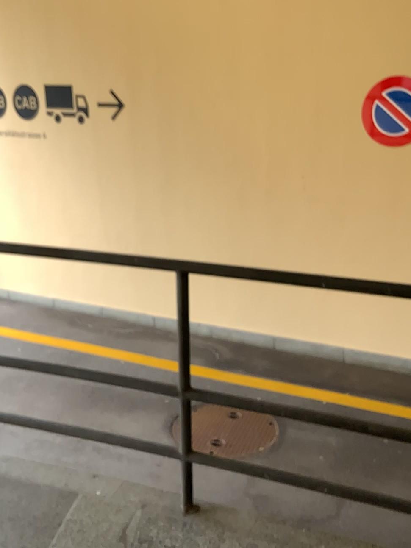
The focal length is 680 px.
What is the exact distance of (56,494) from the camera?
2.50 metres

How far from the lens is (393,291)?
1.92 metres

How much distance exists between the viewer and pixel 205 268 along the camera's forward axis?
2175 mm

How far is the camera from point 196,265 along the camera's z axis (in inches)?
84.3

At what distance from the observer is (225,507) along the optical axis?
8.39ft

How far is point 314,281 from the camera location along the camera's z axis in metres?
1.97

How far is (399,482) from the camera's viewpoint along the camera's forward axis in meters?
4.08

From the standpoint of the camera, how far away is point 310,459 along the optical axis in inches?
168

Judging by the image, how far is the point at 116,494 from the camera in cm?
253
